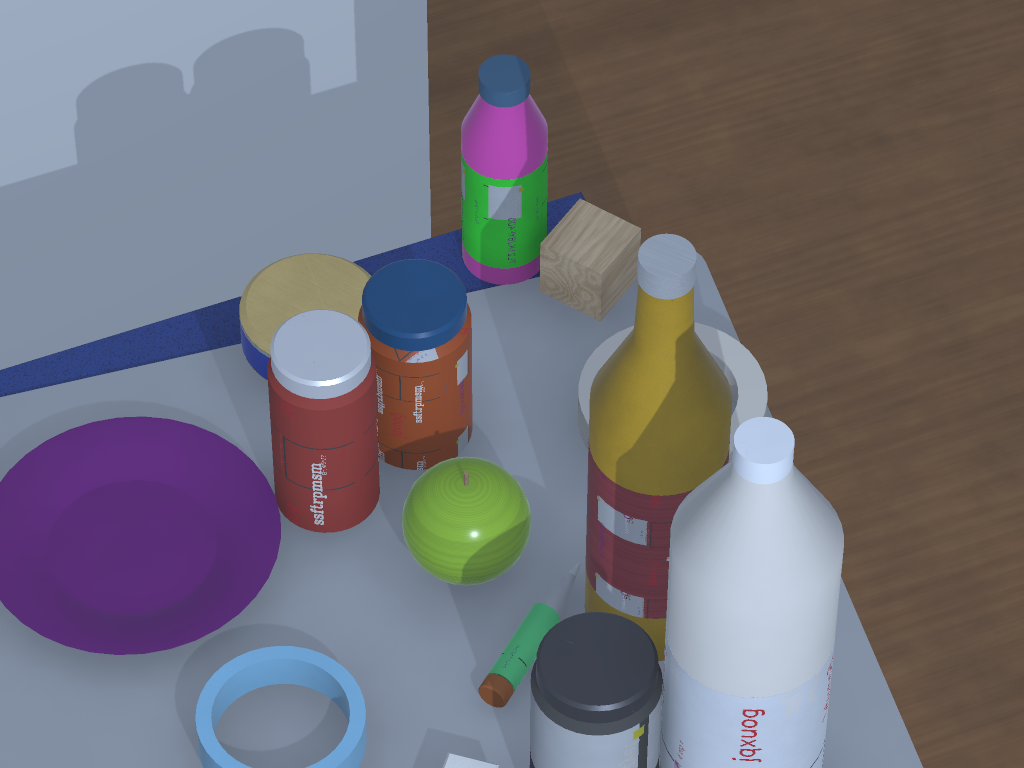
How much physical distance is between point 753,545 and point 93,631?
1.483 ft

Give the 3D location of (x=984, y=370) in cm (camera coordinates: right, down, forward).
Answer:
(37.2, -1.1, 351.5)

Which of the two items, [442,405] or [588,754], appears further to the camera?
[442,405]

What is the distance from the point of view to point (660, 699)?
92.20 inches

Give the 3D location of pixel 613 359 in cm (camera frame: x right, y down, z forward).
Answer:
(5.4, -1.3, 235.5)

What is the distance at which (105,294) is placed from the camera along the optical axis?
3065mm

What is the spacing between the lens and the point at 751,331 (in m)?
3.540

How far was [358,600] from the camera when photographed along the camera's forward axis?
2519 millimetres

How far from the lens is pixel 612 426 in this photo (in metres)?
2.354

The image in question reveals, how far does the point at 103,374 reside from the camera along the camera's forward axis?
262.5 centimetres

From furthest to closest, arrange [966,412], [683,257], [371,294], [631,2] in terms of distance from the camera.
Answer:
[631,2] → [966,412] → [371,294] → [683,257]

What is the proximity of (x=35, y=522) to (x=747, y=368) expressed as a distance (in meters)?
0.422

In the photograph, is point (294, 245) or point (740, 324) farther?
point (740, 324)

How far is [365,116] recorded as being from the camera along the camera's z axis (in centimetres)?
303.5

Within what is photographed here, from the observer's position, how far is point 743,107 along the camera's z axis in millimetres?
3694

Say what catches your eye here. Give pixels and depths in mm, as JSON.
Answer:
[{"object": "plate", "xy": [134, 535], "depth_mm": 2543}, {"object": "marker", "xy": [525, 644], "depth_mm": 2479}]

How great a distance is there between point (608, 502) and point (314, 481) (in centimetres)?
19.5

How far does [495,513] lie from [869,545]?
3.168ft
